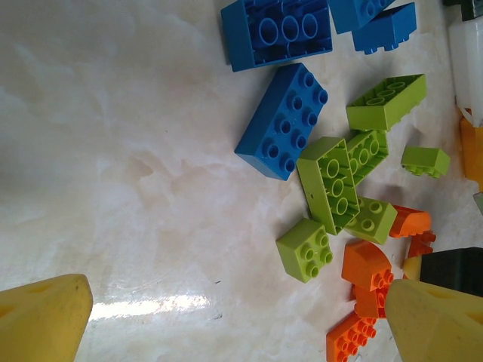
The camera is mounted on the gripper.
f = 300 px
Which of the square lime green brick at column 304, row 249 or the blue brick at column 272, row 143 sits with a smaller gap to the image's lower border? -> the square lime green brick
With scissors working down from the picture's top, which of the square lime green brick at column 304, row 249 or the blue brick at column 272, row 143 do they reach first? -> the blue brick
